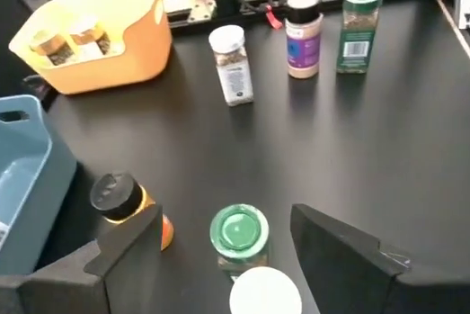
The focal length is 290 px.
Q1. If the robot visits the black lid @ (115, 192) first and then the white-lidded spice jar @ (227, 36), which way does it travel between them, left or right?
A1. Right

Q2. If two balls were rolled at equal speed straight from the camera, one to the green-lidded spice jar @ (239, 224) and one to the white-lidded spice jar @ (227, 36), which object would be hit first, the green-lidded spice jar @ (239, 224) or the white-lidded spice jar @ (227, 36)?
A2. The green-lidded spice jar

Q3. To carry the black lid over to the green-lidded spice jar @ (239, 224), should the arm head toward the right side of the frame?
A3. Yes

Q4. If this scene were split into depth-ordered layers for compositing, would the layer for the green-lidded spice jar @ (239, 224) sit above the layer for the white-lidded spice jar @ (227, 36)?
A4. Yes

